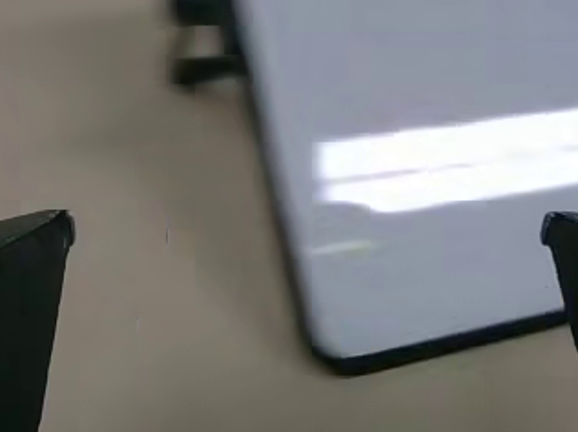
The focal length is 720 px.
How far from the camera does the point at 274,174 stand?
0.675 ft

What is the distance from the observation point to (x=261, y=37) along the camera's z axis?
0.679ft

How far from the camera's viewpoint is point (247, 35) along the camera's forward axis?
0.208 metres

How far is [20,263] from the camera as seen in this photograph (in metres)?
0.080

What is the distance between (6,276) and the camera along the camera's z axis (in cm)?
7.6

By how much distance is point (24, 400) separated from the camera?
0.081 m

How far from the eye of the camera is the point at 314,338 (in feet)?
0.653
